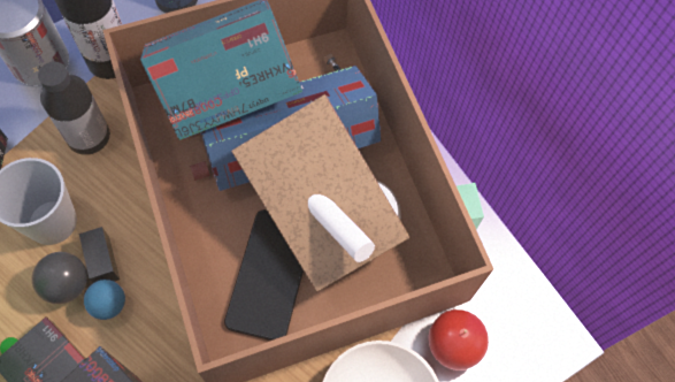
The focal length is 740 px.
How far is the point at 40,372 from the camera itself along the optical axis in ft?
2.51

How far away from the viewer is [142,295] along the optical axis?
82.8 cm

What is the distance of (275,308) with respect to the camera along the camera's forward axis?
815 millimetres

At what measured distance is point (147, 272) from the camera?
0.84 metres

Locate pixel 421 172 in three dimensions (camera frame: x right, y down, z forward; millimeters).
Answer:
(96, -22, 847)

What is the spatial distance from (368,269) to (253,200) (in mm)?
159

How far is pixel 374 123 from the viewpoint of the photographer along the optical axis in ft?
2.82

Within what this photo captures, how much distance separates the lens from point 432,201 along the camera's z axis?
83.9 centimetres

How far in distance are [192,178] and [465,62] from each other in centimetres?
42.2

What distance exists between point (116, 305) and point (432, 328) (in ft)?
1.11

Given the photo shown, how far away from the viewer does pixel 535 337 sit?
2.713 ft

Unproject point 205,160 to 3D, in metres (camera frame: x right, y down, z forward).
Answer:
(-0.160, -0.037, 0.894)

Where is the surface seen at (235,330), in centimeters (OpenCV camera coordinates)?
(-11.1, 15.2, 80.6)

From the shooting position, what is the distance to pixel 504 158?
1084 millimetres

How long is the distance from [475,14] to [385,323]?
426 mm

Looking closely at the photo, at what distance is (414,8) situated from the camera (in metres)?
1.09
